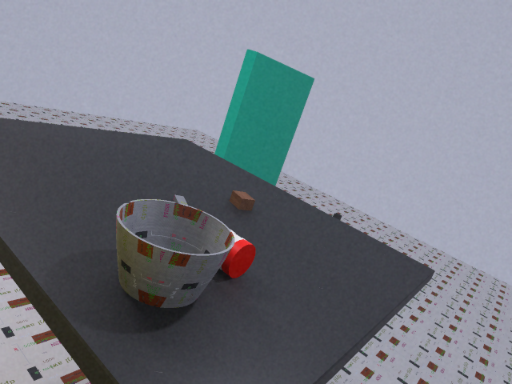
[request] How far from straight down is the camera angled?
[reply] 75 degrees
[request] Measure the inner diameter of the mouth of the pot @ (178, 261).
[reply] 14.2 cm
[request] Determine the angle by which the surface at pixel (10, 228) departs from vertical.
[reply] 90 degrees
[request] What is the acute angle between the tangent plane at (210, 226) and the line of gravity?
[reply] 11 degrees
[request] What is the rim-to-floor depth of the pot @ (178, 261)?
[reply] 8.2 cm
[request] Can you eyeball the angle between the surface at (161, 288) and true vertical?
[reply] 15 degrees
